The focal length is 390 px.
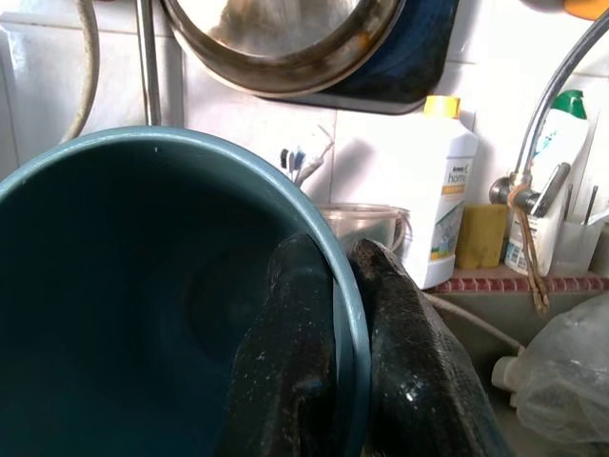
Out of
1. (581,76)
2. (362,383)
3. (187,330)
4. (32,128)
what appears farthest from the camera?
(581,76)

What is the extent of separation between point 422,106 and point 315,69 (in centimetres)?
15.0

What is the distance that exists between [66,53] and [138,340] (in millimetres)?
419

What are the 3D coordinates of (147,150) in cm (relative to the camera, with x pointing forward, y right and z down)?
(7.4, -3.1, -1.5)

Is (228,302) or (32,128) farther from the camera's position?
(32,128)

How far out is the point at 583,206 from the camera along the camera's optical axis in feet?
1.658

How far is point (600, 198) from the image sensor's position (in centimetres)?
54.7

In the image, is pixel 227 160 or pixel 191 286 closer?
pixel 227 160

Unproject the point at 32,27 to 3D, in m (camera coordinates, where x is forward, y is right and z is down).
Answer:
(0.407, -0.292, -0.213)

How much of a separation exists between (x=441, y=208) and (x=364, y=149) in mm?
130

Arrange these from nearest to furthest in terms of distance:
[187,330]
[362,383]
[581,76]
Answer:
[362,383] < [187,330] < [581,76]

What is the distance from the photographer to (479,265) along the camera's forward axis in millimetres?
538

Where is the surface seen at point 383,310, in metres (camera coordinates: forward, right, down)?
(0.067, 0.014, 0.015)

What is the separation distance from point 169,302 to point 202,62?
1.166 feet

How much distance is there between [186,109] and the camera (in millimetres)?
452

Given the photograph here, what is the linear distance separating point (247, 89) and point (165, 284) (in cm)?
33.9

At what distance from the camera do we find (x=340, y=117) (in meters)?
0.486

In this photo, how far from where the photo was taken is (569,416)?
413 mm

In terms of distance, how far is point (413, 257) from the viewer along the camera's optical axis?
17.97 inches

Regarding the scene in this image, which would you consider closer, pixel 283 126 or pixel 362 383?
pixel 362 383

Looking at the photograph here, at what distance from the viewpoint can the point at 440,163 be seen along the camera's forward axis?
419mm

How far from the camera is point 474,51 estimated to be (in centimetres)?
48.9

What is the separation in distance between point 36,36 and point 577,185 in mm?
660
